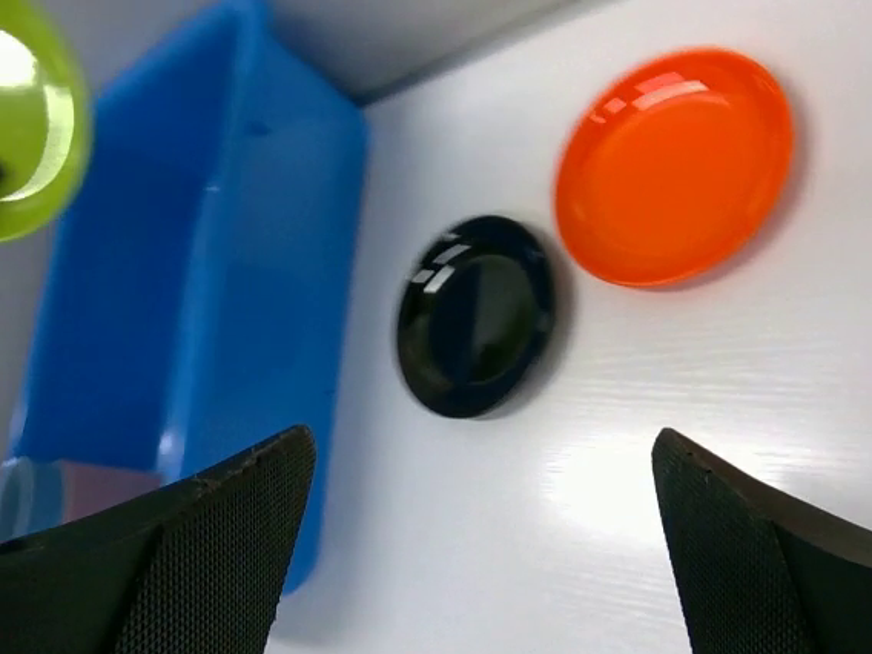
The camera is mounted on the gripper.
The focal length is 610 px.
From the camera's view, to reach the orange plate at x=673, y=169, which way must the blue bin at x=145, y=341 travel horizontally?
Right

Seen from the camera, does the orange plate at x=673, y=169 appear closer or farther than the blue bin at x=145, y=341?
Closer

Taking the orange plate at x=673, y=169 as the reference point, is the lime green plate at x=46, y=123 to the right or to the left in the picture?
Left

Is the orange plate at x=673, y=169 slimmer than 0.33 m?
Yes

